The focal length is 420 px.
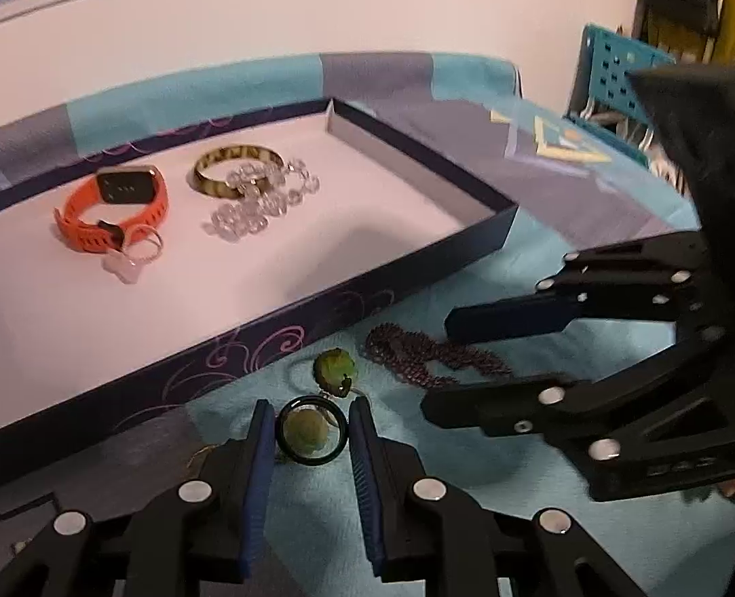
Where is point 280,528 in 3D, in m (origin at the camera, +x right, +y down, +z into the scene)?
(-0.027, 0.076, 0.120)

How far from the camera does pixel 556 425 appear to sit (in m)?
0.113

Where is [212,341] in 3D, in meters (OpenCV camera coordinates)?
(-0.051, 0.014, 0.131)

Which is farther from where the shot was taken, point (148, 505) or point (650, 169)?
point (650, 169)

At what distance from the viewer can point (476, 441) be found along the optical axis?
15.4cm

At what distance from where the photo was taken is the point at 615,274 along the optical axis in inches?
6.17

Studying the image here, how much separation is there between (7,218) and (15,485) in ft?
0.595

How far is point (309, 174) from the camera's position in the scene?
274 millimetres

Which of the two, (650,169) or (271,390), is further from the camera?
(650,169)

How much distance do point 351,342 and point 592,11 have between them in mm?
940

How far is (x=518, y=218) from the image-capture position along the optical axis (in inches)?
10.87

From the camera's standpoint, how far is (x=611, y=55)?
25.90 inches

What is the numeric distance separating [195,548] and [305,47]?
1.449 ft

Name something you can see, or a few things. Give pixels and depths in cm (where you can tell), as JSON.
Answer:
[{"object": "tortoiseshell bangle", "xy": [238, 167]}, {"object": "pink ring", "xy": [140, 258]}, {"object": "orange watch", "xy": [116, 207], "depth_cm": 22.3}, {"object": "green stone", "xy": [311, 431], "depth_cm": 13.8}, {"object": "clear bead bracelet", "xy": [265, 201]}, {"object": "blue crate", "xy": [618, 72], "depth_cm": 66.4}]

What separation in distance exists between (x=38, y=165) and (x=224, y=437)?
0.977 ft

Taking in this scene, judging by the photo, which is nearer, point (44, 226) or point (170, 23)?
point (44, 226)

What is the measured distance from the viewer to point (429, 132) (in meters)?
0.357

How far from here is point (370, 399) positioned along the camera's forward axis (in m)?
0.161
